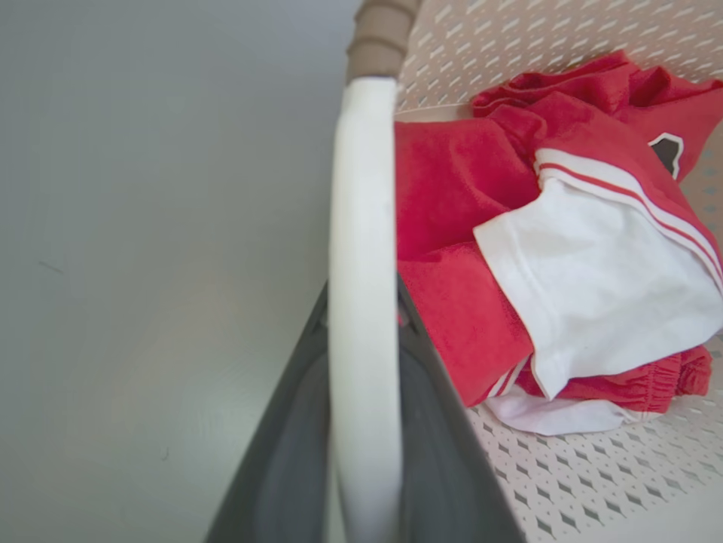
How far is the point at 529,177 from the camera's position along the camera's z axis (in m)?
0.181

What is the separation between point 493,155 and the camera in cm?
18.2

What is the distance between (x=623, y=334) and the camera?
0.629 feet

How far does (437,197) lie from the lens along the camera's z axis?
0.179 metres

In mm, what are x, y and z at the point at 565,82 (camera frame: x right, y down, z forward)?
(116, -108, 206)

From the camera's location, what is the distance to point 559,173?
0.558 ft

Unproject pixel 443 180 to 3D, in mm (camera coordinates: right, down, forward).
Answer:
(39, -44, 178)

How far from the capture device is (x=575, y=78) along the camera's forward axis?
8.09 inches

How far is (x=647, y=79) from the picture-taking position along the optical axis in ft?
0.703

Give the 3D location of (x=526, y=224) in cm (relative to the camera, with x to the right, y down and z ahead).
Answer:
(7.4, -2.1, 16.6)

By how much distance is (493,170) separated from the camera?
0.182 m

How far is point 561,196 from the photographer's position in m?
0.168
